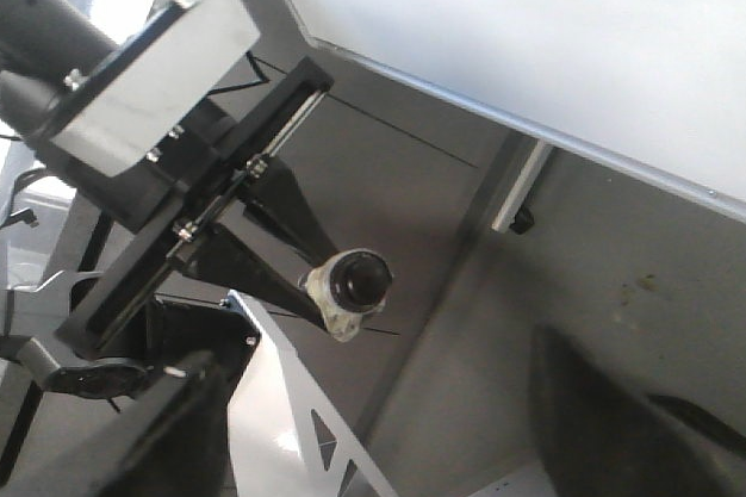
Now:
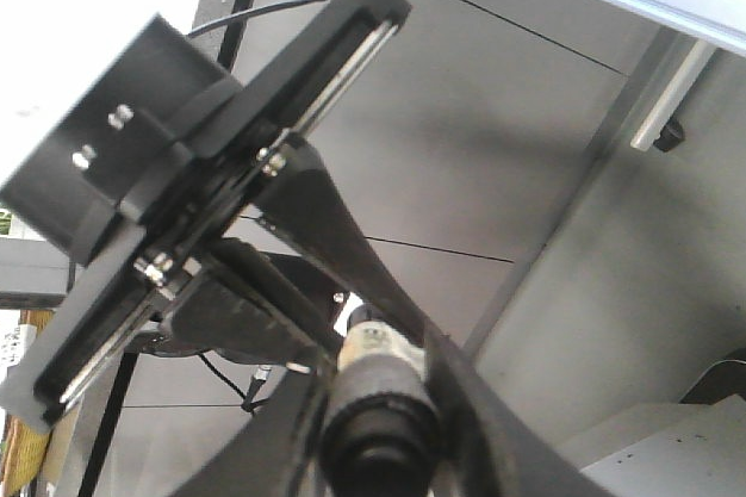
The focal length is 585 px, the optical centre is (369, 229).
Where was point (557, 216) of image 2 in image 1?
[436, 292]
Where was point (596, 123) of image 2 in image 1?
[463, 210]
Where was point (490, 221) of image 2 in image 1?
hidden
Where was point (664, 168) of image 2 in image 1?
[520, 248]
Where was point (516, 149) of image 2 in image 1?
[398, 231]
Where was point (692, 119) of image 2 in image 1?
[539, 207]
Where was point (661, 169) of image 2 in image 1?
[518, 249]
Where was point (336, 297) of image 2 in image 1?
[248, 340]
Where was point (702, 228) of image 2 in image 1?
[554, 297]
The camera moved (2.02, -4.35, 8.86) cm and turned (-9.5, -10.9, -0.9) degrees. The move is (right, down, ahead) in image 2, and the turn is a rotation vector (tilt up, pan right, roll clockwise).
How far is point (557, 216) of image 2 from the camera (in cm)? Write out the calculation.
Match in image 1: (436, 292)
Lens distortion: small
Without the rotation = (436, 292) rotated by (9.5, 10.9, 0.9) degrees = (552, 197)
Shift in y = 197 - 216 = -19 px
Pixels from centre = 197 - 229 = -32 px
Depth = (focal length * move down - pixels from centre * move ahead) / shift = (585 * (-4.35) - (-32) * 8.86) / (-19) = (-2544.75 - (-283.52)) / (-19) = -2261.23 / (-19) = 119.0 cm
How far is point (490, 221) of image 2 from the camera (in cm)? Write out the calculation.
Match in image 1: hidden, so can't triangulate
Depth ~ 111.4 cm
